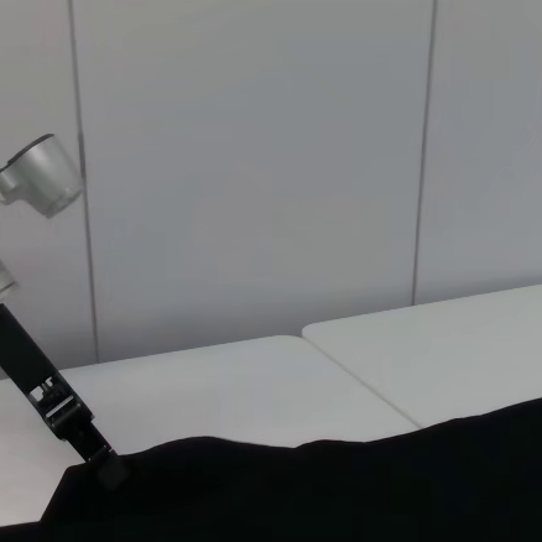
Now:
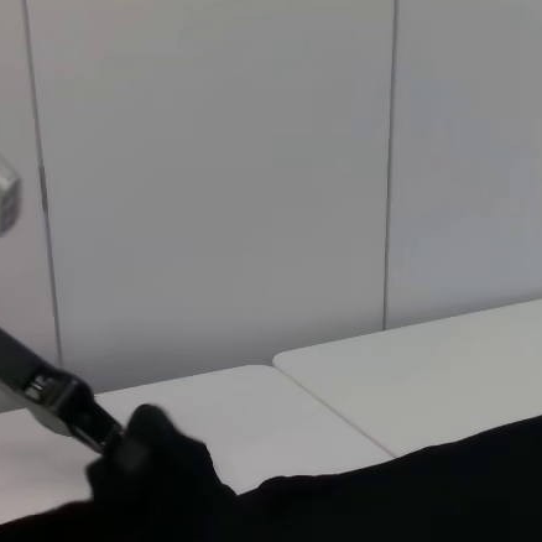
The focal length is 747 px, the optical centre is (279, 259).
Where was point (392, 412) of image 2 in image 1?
[419, 384]
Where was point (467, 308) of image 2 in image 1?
[496, 287]
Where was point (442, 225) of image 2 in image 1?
[474, 203]
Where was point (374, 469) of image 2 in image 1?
[400, 437]
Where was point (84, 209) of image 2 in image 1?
[122, 177]
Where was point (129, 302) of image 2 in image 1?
[163, 270]
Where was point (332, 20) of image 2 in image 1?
out of view
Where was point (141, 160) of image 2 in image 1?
[178, 130]
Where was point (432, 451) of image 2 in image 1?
[458, 422]
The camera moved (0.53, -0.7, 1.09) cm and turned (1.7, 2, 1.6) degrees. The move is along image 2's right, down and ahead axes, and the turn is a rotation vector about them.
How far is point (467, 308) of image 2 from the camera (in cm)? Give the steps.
In image 1: (496, 287)
Lens distortion: small
Without the rotation = (496, 287) rotated by (-1.7, -2, -1.6) degrees = (469, 303)
Shift in y = 303 - 308 = -5 px, too small to triangulate
Depth ≈ 99.1 cm
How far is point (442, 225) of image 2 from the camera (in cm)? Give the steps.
In image 1: (474, 203)
Lens distortion: small
Without the rotation = (474, 203) rotated by (-1.7, -2, -1.6) degrees = (445, 221)
Shift in y = 221 - 225 = -4 px, too small to triangulate
Depth ≈ 93.7 cm
